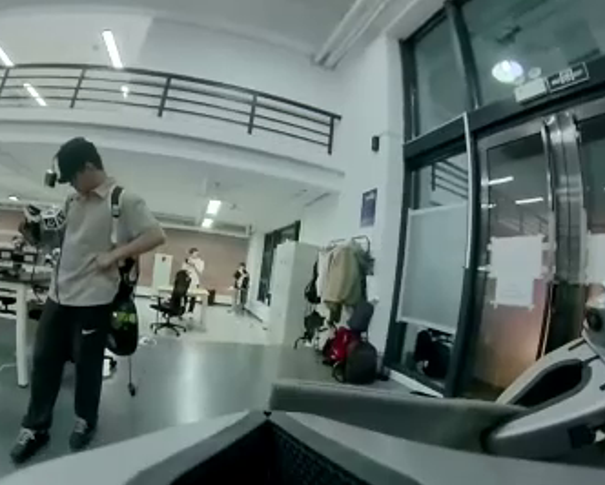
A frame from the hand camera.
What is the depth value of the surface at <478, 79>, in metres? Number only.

2.557

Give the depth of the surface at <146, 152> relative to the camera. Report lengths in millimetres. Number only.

3088

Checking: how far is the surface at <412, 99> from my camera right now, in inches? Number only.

135.5

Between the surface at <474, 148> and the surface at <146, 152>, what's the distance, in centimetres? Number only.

361.8

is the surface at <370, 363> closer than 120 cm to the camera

No.

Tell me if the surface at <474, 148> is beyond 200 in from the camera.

No.

